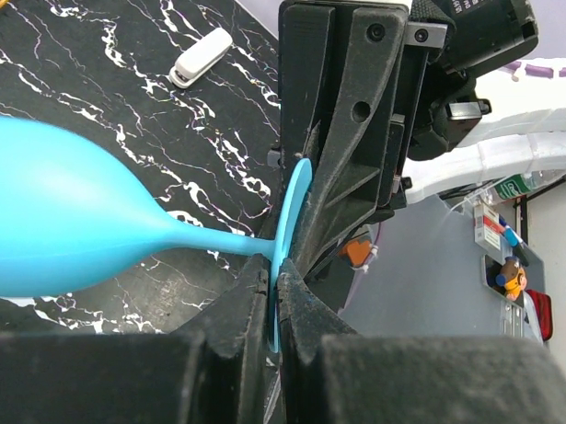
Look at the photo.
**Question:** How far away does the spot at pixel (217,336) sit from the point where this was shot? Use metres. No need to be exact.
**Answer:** 0.07

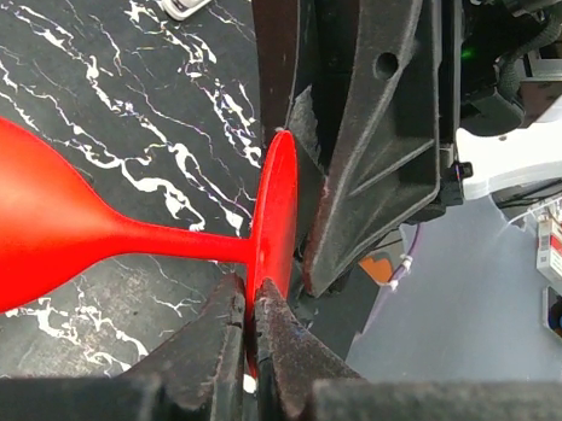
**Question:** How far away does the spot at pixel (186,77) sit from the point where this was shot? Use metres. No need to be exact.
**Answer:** 0.49

